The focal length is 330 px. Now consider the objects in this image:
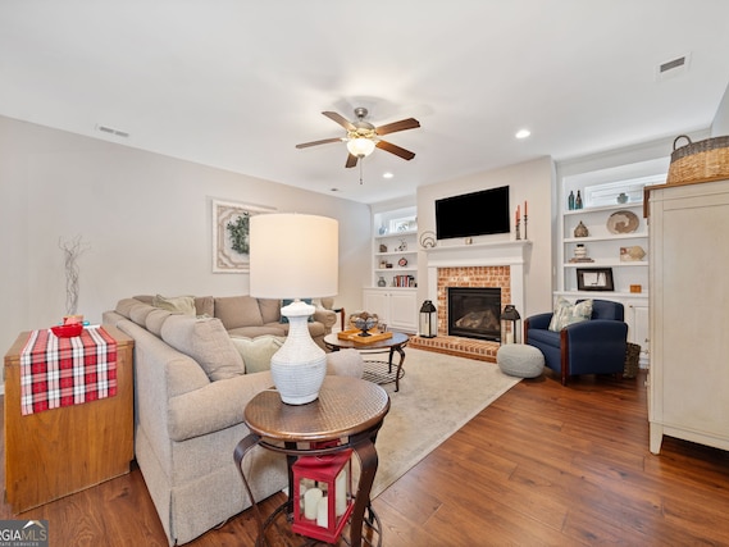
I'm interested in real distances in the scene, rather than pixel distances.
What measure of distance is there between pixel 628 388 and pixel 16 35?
5.33 m

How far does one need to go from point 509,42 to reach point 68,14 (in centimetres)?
262

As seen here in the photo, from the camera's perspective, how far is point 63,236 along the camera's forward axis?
11.2ft

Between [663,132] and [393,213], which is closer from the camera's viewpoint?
[663,132]

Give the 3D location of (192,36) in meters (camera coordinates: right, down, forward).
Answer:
(-1.06, -1.47, 2.07)

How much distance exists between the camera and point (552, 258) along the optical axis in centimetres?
419

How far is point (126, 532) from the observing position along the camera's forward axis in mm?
1423

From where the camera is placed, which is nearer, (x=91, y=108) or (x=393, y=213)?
(x=91, y=108)

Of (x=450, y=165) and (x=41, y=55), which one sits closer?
(x=41, y=55)

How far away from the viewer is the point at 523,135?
345 centimetres

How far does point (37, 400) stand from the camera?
1.61 meters

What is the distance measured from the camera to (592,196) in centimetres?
420

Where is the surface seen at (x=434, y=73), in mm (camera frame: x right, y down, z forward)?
(527, -1481, 2399)

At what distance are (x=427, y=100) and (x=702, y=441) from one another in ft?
9.71

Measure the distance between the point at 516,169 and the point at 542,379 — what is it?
9.11 feet

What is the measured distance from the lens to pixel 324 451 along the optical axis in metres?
1.05

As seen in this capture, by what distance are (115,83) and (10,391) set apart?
7.47 feet

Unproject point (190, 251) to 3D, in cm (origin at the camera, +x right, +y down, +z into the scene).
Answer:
(-226, -28, 434)

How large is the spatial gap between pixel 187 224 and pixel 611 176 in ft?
17.9

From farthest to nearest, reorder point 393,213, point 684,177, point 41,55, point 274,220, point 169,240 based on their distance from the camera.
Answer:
point 393,213
point 169,240
point 41,55
point 684,177
point 274,220

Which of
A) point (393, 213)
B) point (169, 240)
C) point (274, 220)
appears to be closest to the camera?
point (274, 220)

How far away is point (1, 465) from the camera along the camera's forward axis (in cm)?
195

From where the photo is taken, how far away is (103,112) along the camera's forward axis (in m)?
3.04
